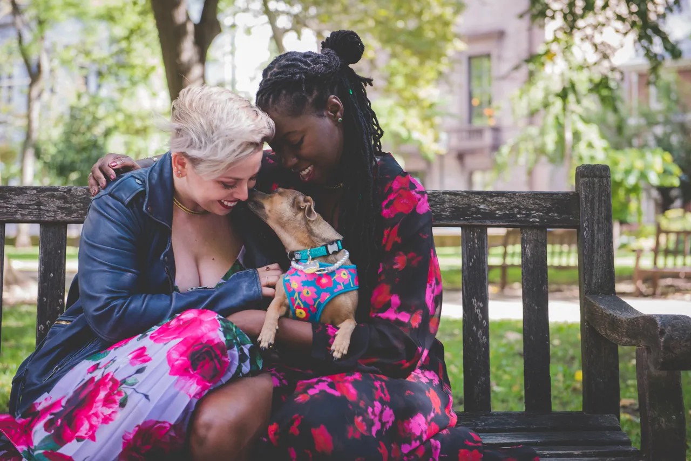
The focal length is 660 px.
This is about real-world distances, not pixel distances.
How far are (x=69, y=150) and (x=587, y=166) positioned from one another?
21731 mm

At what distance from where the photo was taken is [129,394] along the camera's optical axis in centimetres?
202

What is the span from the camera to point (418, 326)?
8.15ft

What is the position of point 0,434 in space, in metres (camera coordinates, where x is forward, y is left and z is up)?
(2.26, 1.18, -0.70)

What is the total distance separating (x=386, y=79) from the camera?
14.2 meters

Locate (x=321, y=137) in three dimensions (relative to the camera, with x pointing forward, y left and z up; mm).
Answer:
(2596, 94, 366)

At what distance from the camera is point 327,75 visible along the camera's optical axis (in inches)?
103

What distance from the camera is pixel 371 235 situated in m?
2.65

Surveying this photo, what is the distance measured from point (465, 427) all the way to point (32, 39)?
20.9 meters

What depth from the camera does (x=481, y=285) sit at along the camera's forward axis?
3088mm

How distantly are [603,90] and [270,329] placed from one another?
7.78 meters

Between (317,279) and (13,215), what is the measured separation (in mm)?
1446

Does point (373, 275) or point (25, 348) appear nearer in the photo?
point (373, 275)

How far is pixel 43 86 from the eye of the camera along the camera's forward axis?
2234 cm

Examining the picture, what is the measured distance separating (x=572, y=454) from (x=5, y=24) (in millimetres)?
35175

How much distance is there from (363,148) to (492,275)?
12523 millimetres

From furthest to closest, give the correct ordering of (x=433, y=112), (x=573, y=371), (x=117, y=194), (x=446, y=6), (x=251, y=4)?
(x=433, y=112) → (x=446, y=6) → (x=251, y=4) → (x=573, y=371) → (x=117, y=194)

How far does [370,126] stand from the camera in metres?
2.81

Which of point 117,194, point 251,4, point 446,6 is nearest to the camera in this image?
point 117,194

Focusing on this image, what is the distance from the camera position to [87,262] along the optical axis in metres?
2.36

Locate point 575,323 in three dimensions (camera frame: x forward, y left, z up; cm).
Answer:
(823, -287, -116)

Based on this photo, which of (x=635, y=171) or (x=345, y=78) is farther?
(x=635, y=171)

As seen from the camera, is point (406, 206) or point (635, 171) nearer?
point (406, 206)
